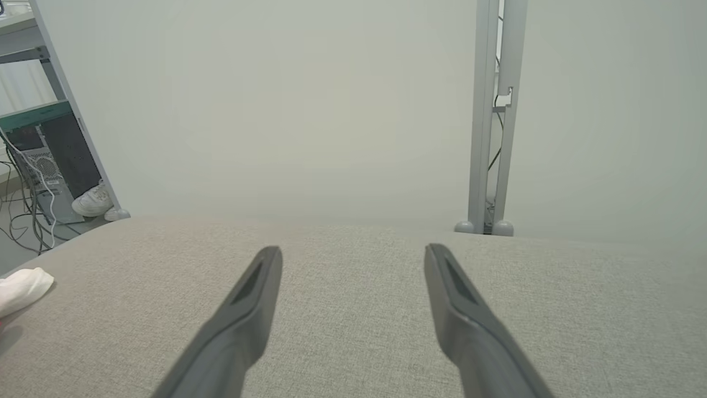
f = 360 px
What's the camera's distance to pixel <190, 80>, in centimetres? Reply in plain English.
The distance between the lens and pixel <190, 80> is 78.3 centimetres.
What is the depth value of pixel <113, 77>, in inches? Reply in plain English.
The distance from the camera to pixel <113, 77> is 32.8 inches.
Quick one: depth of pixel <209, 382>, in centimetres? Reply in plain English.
The camera is separated from pixel <209, 382> by 6.1 centimetres.
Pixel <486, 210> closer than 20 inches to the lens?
no
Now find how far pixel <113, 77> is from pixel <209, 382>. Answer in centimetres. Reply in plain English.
The 3D distance between pixel <209, 382> and pixel <113, 77> comes to 99.1 centimetres.
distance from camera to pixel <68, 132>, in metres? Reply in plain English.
From the lens, pixel <68, 132> is about 1.552 metres away.
